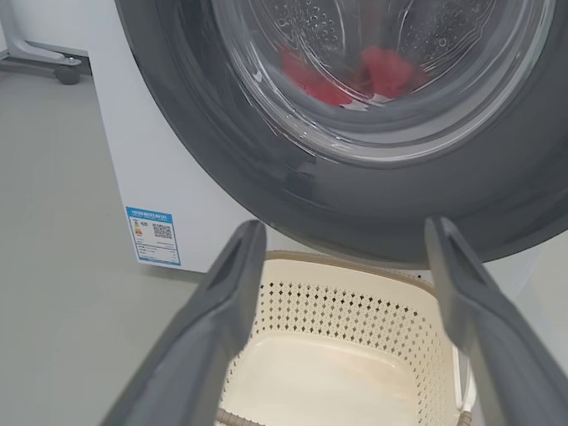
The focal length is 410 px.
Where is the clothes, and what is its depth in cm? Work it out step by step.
Pixel: (389, 71)
Endpoints: (361, 55), (411, 90)
Apparent span = sqrt((411 - 361)**2 + (90 - 55)**2) = 61 px
Real span ~ 7.3 cm
Distance from the camera = focal length * real span / apparent span = 410 * 7.3 / 61 = 49.1 cm
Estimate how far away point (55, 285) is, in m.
0.529
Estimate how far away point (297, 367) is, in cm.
51.8
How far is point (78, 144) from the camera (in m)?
0.755
